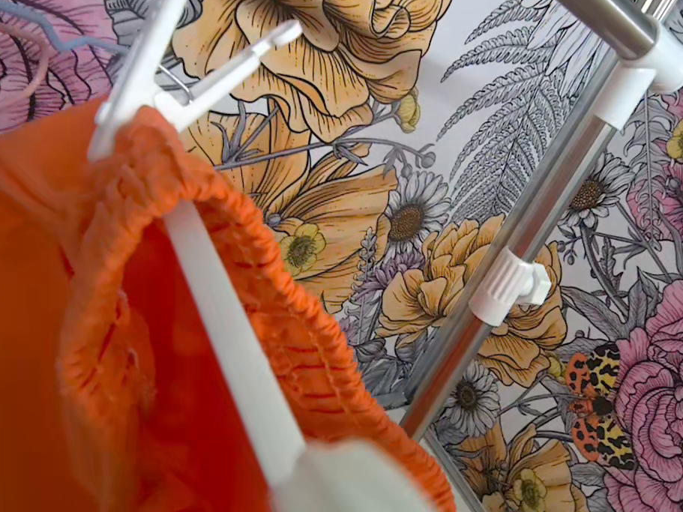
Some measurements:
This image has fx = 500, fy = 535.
- closest to lens, pixel (508, 489) or the white clothespin near (142, 61): The white clothespin near (142, 61).
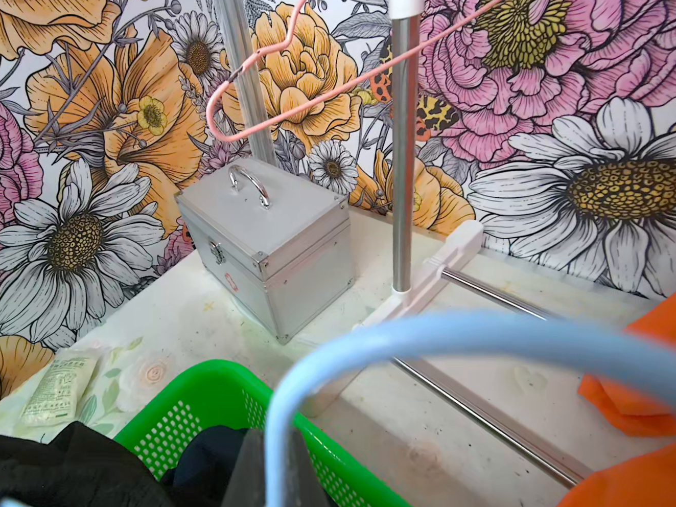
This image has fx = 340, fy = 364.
- closest to lens, pixel (611, 451) or pixel (578, 245): Pixel (611, 451).
